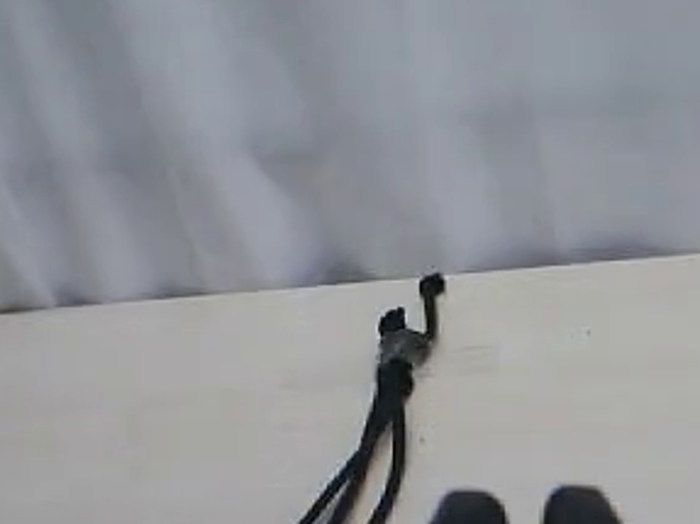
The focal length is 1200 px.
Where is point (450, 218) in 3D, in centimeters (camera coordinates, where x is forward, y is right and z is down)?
(80.6, 6.7, -3.0)

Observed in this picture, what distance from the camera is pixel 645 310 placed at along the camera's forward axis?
717 millimetres

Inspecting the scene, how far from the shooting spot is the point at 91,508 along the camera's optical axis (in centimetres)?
68.2

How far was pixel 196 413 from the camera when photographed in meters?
0.745

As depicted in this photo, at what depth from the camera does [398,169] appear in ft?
2.613

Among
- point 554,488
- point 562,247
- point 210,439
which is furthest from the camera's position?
point 562,247

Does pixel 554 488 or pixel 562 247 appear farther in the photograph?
pixel 562 247

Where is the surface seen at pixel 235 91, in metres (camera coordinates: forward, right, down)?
(0.797, -0.073, -0.110)

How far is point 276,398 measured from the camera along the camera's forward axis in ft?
2.413

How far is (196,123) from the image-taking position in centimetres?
81.7

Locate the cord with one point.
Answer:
(401, 354)

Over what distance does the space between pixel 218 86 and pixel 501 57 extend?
0.618ft

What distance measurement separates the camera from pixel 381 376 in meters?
0.702

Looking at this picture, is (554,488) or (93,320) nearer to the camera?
(554,488)

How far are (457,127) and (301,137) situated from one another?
4.17 inches

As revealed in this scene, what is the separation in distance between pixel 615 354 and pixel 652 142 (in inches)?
5.64

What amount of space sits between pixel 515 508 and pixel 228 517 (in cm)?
15.5

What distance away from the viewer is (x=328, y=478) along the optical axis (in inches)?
25.48
